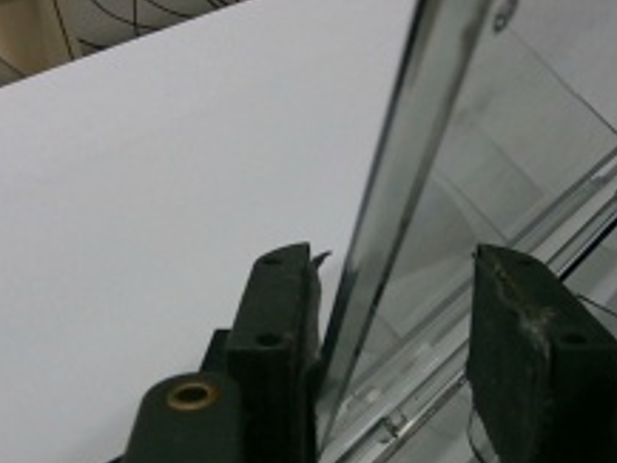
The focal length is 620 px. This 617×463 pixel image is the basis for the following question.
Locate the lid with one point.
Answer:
(535, 80)

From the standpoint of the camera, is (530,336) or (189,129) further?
(189,129)

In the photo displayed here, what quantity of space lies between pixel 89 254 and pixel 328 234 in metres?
0.102

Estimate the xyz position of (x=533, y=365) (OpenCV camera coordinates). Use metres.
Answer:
(0.028, 0.017, 0.074)

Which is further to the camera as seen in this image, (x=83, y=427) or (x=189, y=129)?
(x=189, y=129)

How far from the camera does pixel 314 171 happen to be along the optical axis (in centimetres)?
31.0

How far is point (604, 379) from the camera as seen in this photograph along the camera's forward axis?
0.069 m

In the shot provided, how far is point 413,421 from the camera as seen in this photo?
14.2 centimetres

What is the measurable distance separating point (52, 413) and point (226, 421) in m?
0.162

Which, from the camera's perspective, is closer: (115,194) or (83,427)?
(83,427)

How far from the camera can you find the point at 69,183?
31.1 cm

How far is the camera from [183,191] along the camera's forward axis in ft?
0.987

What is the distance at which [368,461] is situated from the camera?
5.32 inches

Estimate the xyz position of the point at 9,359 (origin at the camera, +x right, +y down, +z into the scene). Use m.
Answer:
(-0.106, 0.046, 0.222)

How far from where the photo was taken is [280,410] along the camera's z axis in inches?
2.96

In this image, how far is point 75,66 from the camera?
0.420 metres

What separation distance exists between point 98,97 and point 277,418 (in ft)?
1.139

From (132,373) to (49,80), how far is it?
0.260m
